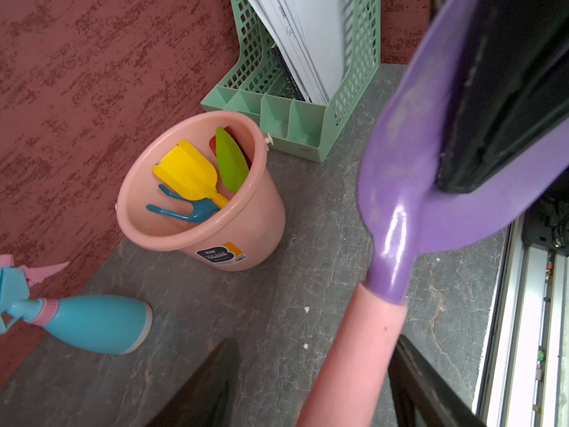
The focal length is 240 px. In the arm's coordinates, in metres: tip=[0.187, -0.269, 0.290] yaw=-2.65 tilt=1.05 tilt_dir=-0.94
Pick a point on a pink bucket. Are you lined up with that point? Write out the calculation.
Pink bucket: at (236, 239)
Going straight down, the gripper lands at: (362, 366)
Offset right in the picture ≈ -0.148 m
Offset up in the picture ≈ 0.138 m
Picture right, in the arm's axes = (cos(yaw), sin(yaw)) = (cos(-2.65), sin(-2.65)) = (-0.882, -0.472)
Picture up, in the arm's axes = (-sin(yaw), cos(yaw)) = (0.472, -0.882)
Move = offset right × picture right + offset up × picture up = -0.148 × (-0.882, -0.472) + 0.138 × (0.472, -0.882) = (0.196, -0.052) m
Goal = tip + move = (0.187, -0.269) + (0.196, -0.052) = (0.383, -0.321) m
Length of the move = √(0.196² + (-0.052)²) = 0.203 m
Lined up (within 0.02 m)? 0.203 ≥ 0.02, so no
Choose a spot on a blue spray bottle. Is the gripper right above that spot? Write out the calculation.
Blue spray bottle: at (104, 323)
Going straight down, the gripper lands at: (362, 366)
Offset right in the picture ≈ -0.375 m
Offset up in the picture ≈ 0.051 m
Picture right, in the arm's axes = (cos(yaw), sin(yaw)) = (cos(-2.65), sin(-2.65)) = (-0.882, -0.472)
Picture up, in the arm's axes = (-sin(yaw), cos(yaw)) = (0.472, -0.882)
Move = offset right × picture right + offset up × picture up = -0.375 × (-0.882, -0.472) + 0.051 × (0.472, -0.882) = (0.355, 0.132) m
Goal = tip + move = (0.187, -0.269) + (0.355, 0.132) = (0.542, -0.137) m
Length of the move = √(0.355² + 0.132²) = 0.379 m
Lined up (within 0.02 m)? 0.379 ≥ 0.02, so no
